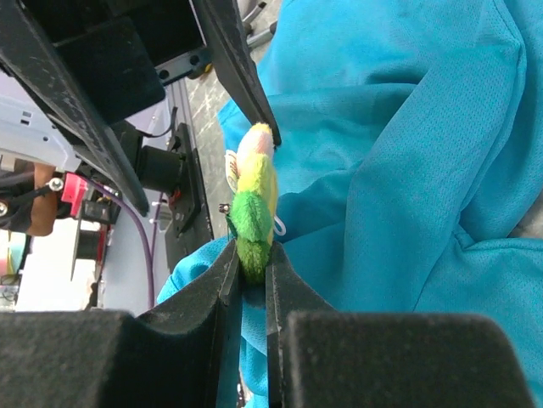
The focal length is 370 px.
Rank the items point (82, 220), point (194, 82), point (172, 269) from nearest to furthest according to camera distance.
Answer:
point (172, 269) < point (194, 82) < point (82, 220)

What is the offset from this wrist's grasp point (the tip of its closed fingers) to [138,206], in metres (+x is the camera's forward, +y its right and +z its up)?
(0.008, -0.051, 0.017)

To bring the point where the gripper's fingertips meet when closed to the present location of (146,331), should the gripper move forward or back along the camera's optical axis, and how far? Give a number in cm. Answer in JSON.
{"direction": "back", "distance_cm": 11.5}

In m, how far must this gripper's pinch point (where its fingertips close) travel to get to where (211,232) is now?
0.31

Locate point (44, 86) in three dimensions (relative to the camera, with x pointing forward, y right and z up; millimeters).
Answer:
(147, -92, 47)

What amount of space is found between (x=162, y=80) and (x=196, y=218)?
30.0cm

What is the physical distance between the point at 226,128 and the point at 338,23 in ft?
0.58

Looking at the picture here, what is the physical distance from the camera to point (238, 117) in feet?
1.30

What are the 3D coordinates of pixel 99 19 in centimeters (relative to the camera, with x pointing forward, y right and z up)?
(17.1, -8.1, 8.6)

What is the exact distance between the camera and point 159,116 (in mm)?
709

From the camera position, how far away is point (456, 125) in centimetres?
16.6

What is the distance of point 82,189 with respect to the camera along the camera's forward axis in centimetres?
140.4

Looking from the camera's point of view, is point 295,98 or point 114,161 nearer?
point 114,161

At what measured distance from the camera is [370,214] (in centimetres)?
18.4

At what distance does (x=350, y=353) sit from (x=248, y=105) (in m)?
0.16

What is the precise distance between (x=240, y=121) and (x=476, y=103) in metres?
0.27

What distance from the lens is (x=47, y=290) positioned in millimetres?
2503

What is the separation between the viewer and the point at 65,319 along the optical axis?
3.3cm

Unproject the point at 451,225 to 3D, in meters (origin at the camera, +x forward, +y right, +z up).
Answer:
(0.164, 0.080, -0.010)

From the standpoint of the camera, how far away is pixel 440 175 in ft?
0.55

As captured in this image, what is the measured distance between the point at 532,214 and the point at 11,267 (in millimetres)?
3286

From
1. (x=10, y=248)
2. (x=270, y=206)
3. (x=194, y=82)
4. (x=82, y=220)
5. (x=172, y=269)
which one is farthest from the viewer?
(x=10, y=248)

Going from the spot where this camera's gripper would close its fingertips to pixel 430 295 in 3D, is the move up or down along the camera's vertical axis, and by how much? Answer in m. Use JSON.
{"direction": "down", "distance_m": 0.025}

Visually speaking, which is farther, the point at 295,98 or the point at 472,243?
the point at 295,98

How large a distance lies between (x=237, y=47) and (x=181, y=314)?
127mm

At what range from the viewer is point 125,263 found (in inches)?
29.84

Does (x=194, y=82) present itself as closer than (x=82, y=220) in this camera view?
Yes
